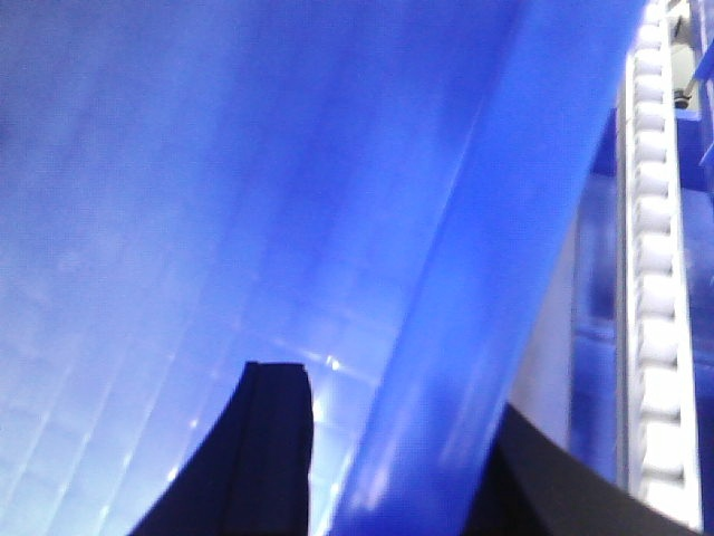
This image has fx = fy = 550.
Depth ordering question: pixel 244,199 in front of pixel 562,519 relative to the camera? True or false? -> false
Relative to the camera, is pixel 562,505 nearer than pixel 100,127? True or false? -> true
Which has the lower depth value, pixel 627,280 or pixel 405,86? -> pixel 405,86
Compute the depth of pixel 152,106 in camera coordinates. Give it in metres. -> approximately 0.273 metres
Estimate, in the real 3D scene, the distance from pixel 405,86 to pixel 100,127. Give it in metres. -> approximately 0.150 metres
